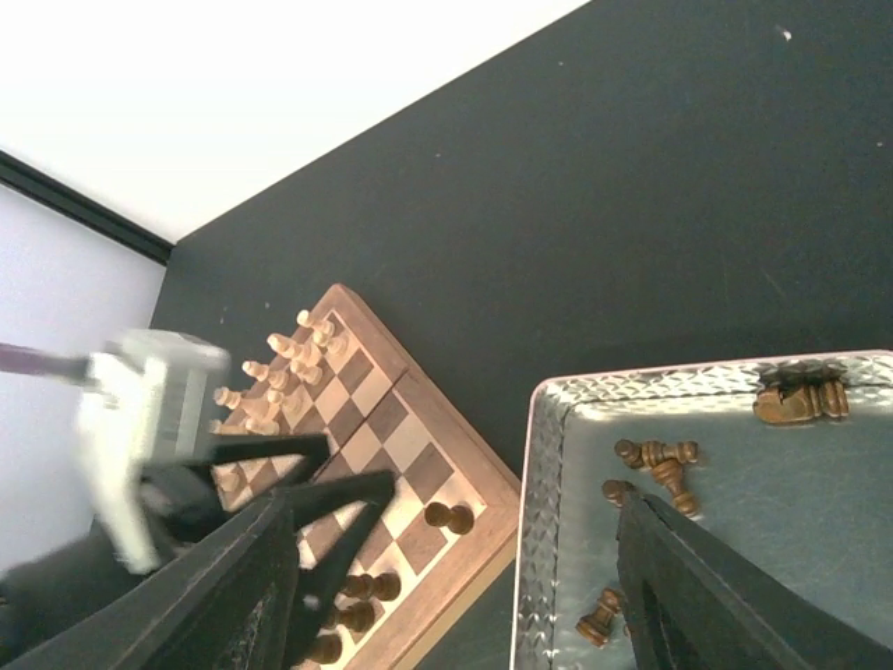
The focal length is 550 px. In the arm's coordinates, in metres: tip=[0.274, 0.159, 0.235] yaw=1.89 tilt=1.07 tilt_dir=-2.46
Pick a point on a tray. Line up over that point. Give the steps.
Tray: at (798, 496)
Where the gripper would land: (717, 595)
Offset right in the image: about 0.045 m
Offset up in the image: about 0.041 m
Image right, in the arm's axes = (cos(yaw), sin(yaw)) = (cos(1.89), sin(1.89)) = (-0.314, 0.949)
Image up, in the arm's axes = (-sin(yaw), cos(yaw)) = (-0.949, -0.314)
Move = offset right * image right + offset up * image up = 0.045 * (-0.314, 0.949) + 0.041 * (-0.949, -0.314) = (-0.053, 0.030) m
Target = tip + move = (0.274, 0.159) + (-0.053, 0.030) = (0.221, 0.189) m
Length of the move = sqrt((-0.053)^2 + 0.030^2) = 0.061 m
Lined up before moving (within 0.02 m)? 0.061 >= 0.02, so no
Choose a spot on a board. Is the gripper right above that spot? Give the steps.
Board: at (413, 433)
Where the gripper would land: (717, 595)
Offset right in the image: about -0.168 m
Offset up in the image: about 0.107 m
Image right, in the arm's axes = (cos(yaw), sin(yaw)) = (cos(1.89), sin(1.89)) = (-0.314, 0.949)
Image up, in the arm's axes = (-sin(yaw), cos(yaw)) = (-0.949, -0.314)
Move = offset right * image right + offset up * image up = -0.168 * (-0.314, 0.949) + 0.107 * (-0.949, -0.314) = (-0.049, -0.193) m
Target = tip + move = (0.274, 0.159) + (-0.049, -0.193) = (0.225, -0.034) m
Length of the move = sqrt((-0.049)^2 + (-0.193)^2) = 0.199 m
Lined up (within 0.02 m)? 0.199 >= 0.02, so no
